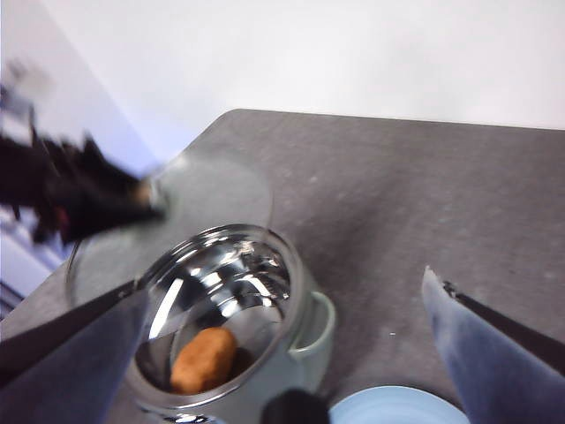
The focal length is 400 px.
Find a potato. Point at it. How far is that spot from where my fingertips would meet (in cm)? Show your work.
Where the fingertips would meet: at (289, 287), depth ≈ 13.4 cm
Potato: at (204, 359), depth ≈ 44.7 cm
Ahead = object depth - fingertip depth = 44.7 - 13.4 = 31.3 cm
Right of the fingertips ≈ -9.5 cm
Down from the fingertips ≈ 14.0 cm
Distance = √(ahead² + right² + down²) = √(31.3² + (-9.5)² + 14.0²) = 35.6 cm
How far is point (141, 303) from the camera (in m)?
0.119
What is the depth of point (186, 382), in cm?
43.4
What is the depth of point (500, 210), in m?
0.565
